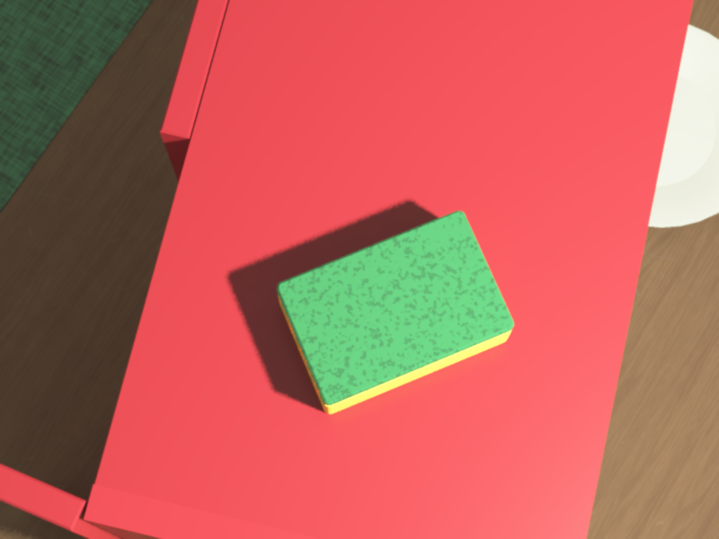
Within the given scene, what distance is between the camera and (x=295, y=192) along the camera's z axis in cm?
68.9

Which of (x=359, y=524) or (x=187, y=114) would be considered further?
(x=187, y=114)

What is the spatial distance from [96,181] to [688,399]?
0.554 m

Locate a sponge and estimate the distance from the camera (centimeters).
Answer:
(395, 311), 64.5 centimeters

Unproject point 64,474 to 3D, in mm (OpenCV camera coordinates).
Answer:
(-251, 174, 1295)

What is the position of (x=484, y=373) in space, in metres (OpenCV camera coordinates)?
(0.055, 0.046, 0.670)

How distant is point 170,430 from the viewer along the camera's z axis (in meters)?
0.663

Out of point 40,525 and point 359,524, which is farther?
point 40,525

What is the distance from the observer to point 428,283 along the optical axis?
2.127ft

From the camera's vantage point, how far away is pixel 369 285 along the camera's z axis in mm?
648

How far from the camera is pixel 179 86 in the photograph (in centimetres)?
70.1

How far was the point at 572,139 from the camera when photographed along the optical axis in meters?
0.696

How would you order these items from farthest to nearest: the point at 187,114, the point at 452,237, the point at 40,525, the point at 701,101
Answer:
1. the point at 701,101
2. the point at 40,525
3. the point at 187,114
4. the point at 452,237

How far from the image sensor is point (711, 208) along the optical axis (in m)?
1.336

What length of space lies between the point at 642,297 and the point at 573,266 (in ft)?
2.201

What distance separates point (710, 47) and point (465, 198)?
0.755 meters

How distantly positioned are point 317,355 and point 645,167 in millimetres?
177

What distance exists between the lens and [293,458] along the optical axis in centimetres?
66.1
